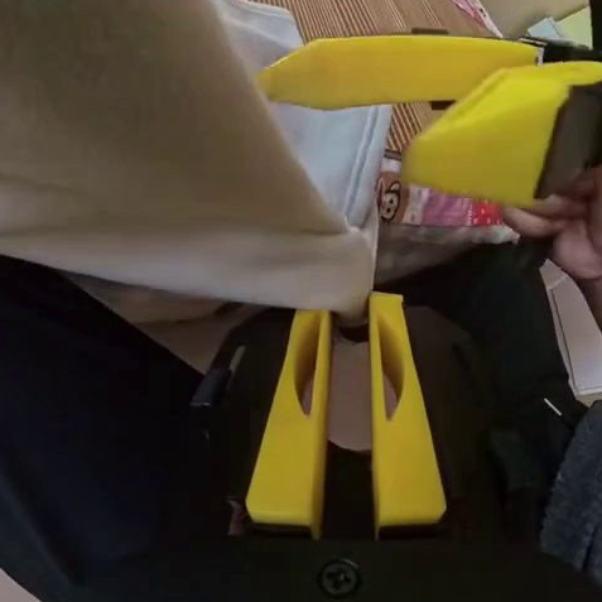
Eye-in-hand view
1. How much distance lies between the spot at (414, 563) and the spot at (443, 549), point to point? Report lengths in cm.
0.6 cm
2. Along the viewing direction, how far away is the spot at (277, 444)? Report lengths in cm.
7.5 cm
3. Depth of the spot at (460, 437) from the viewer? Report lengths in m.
0.071 m
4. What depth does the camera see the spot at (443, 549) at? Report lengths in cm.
4.7 cm
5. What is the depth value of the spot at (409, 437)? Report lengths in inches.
2.9 in
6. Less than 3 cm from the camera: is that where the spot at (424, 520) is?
No
